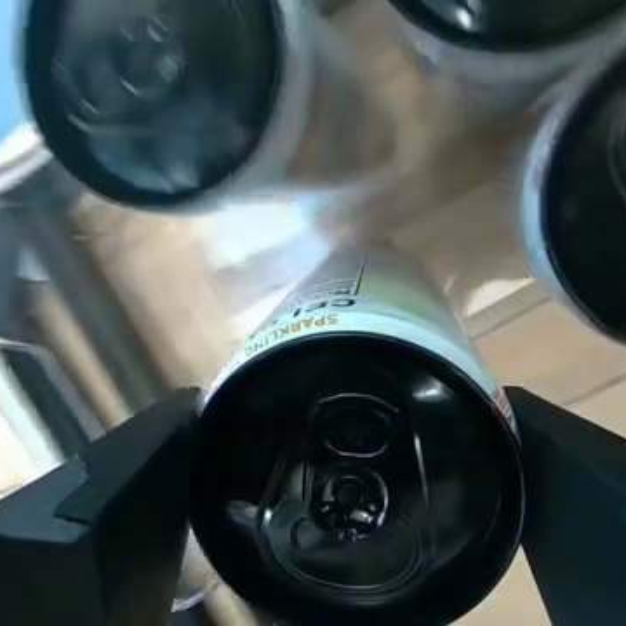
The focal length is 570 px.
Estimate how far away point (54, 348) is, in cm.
31.5
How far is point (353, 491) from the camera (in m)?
0.084
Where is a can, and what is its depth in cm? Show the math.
Pixel: (357, 494)
Opposite edges: (197, 435), (517, 435)
Size in pixels = 517 - 197 = 320 px
Real size: about 4.8 cm
Depth = focal length * real size / size in pixels = 570 * 4.8 / 320 = 8.6 cm
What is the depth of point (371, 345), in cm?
8.2
